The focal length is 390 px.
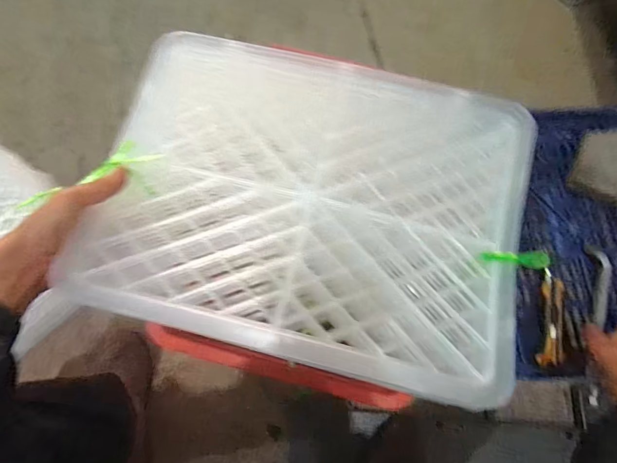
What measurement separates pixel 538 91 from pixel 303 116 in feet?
2.559

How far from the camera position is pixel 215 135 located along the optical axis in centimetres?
41.3

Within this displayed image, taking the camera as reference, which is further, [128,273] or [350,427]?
[350,427]

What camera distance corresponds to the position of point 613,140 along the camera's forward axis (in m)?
0.689

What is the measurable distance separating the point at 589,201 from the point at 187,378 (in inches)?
30.95

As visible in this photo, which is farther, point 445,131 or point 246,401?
point 246,401

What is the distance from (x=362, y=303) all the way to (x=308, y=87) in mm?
237

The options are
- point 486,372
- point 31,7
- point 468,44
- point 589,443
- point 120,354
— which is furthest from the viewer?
point 31,7

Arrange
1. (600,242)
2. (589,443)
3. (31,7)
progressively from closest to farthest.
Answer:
(589,443) → (600,242) → (31,7)

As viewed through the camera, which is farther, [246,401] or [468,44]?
[468,44]

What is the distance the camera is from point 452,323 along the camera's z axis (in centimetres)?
36.7

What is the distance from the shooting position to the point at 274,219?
39.0 cm

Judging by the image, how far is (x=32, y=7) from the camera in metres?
1.036

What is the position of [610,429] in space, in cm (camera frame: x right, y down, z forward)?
(29.4, 19.3, 37.5)

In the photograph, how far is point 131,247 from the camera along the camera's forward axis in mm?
373

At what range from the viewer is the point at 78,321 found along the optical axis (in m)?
0.755

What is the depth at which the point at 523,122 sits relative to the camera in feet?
1.358

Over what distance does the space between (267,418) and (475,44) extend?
0.957 m

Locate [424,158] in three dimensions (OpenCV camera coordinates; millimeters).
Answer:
(126, -80, 422)

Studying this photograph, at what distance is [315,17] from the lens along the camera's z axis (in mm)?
982

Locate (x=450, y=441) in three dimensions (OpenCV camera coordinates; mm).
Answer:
(250, 369, 676)

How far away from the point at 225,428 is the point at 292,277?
1.661 ft

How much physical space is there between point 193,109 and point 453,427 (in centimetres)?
66.6
